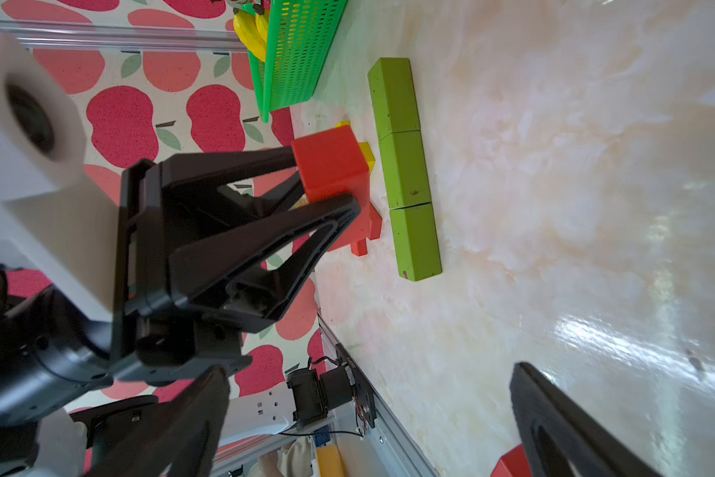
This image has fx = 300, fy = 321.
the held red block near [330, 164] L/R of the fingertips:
Left
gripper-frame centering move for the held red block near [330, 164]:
Left by 1.7 centimeters / up by 4.7 centimeters
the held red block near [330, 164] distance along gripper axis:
6.6 centimeters
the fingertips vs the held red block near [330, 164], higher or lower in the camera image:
Lower
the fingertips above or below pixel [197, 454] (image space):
Above
